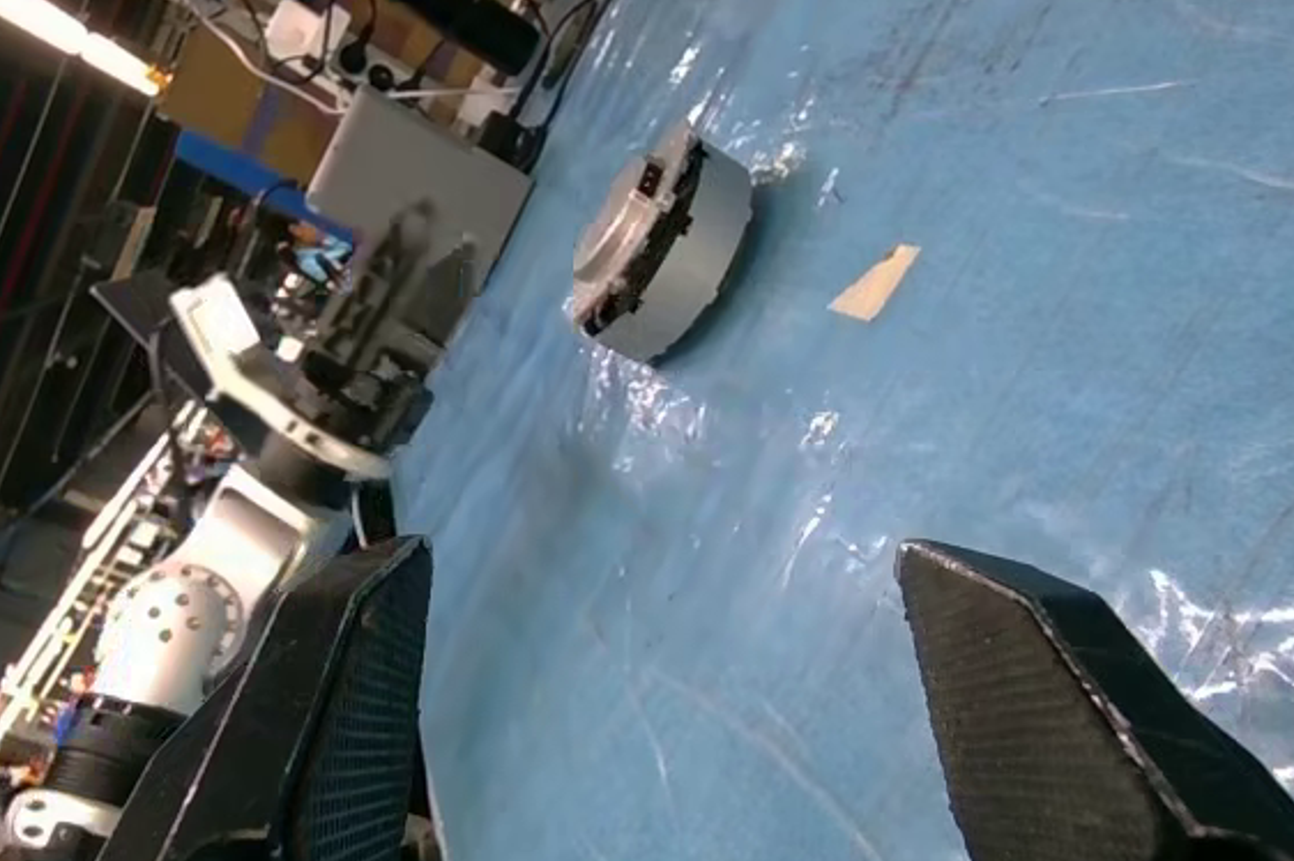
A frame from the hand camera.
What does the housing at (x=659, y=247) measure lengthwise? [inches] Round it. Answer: Approx. 3 inches.
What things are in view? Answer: Round grey metal part, tan scrap, gripper fingers, white robot arm, cables, grey panel
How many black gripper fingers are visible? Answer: There are two black gripper fingers.
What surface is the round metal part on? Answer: A shiny blue covering
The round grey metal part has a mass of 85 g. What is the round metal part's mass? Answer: The round metal part has a mass of 85 g.
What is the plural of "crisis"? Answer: Crises
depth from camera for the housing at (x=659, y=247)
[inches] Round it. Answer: Approx. 13 inches.
